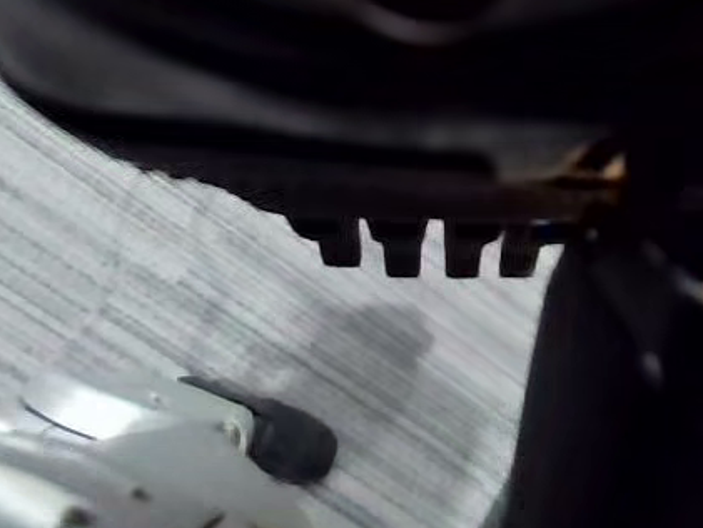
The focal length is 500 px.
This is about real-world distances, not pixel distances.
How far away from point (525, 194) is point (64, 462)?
70 mm

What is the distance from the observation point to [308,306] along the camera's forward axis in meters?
0.617

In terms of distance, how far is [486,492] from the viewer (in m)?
0.613

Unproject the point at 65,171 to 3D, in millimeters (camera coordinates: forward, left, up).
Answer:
(606, 300, 97)

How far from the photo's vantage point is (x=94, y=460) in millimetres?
78

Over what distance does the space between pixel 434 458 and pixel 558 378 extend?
1.989ft

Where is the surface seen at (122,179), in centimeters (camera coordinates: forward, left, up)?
(61.1, 24.6, 9.1)

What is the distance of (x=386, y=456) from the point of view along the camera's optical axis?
0.604 meters

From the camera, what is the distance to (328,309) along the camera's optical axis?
0.619 m

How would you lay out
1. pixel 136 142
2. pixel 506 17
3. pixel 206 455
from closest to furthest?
pixel 506 17 → pixel 136 142 → pixel 206 455

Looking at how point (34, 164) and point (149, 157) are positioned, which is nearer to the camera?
point (149, 157)

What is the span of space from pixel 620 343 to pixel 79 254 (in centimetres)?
63.3

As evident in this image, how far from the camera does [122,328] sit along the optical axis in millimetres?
592

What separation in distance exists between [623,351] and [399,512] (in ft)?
2.057

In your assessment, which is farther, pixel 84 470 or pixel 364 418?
pixel 364 418

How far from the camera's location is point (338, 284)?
0.625 m

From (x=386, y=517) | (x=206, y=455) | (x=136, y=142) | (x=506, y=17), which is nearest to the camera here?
(x=506, y=17)

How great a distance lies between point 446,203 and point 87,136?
0.047m

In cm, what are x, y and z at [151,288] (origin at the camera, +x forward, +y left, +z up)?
(60.0, 21.7, -2.9)

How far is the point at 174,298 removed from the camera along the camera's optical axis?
601mm

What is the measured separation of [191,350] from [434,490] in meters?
0.338

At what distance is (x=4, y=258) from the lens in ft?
1.934

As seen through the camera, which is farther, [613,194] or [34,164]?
[34,164]
